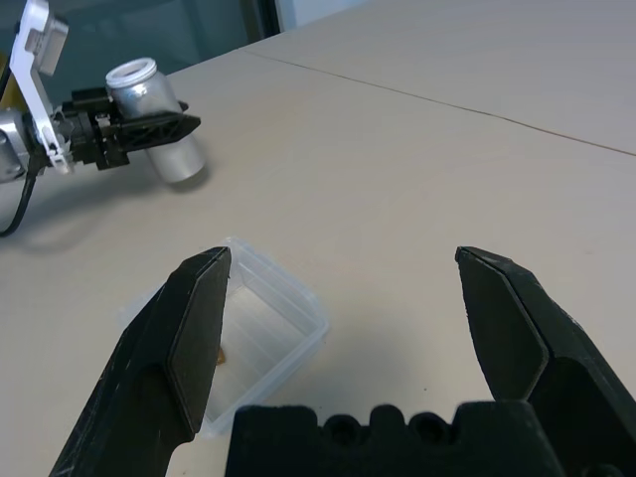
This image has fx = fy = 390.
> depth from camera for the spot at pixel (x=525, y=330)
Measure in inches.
3.3 inches
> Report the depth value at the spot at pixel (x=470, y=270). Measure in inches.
4.4 inches
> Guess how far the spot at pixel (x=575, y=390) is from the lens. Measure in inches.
2.9 inches
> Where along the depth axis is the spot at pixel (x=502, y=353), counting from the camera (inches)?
3.7 inches
